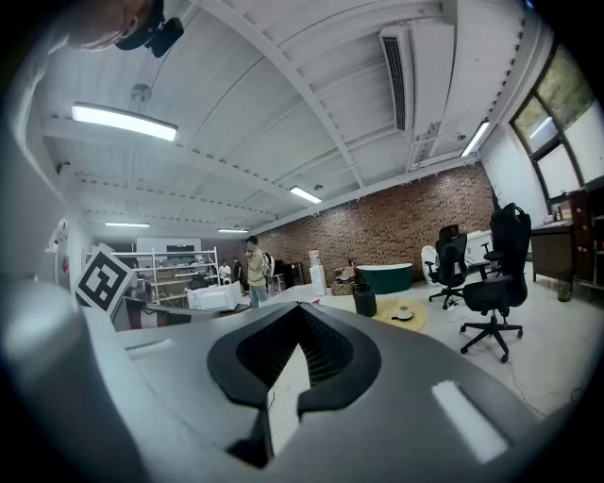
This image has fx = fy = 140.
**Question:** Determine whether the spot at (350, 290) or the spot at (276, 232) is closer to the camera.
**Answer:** the spot at (350, 290)

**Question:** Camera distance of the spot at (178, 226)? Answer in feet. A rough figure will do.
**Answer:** 14 feet

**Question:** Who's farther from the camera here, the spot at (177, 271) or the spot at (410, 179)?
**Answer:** the spot at (177, 271)

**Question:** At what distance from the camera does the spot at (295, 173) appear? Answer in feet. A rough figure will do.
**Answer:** 9 feet

